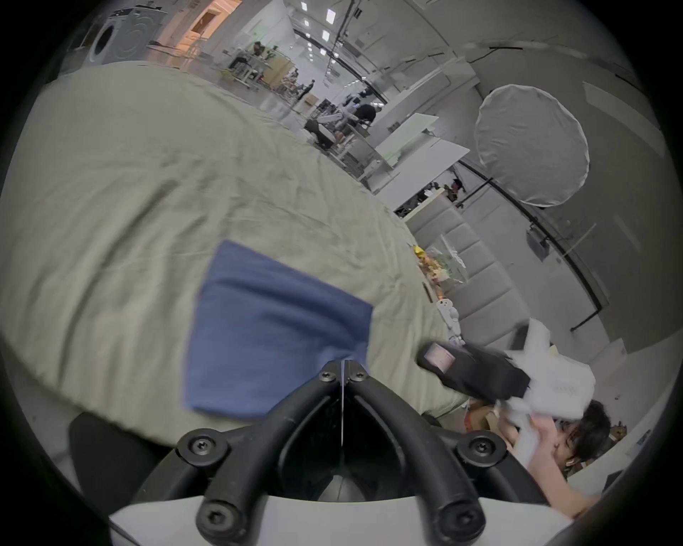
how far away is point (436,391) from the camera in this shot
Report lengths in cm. 39.4 centimeters.
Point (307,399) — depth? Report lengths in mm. 71 millimeters.
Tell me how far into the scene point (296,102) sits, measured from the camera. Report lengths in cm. 469.8 centimeters.
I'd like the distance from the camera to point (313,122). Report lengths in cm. 313.8 centimeters.
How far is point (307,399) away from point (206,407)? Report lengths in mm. 111 millimeters.
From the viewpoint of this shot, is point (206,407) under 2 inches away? No.
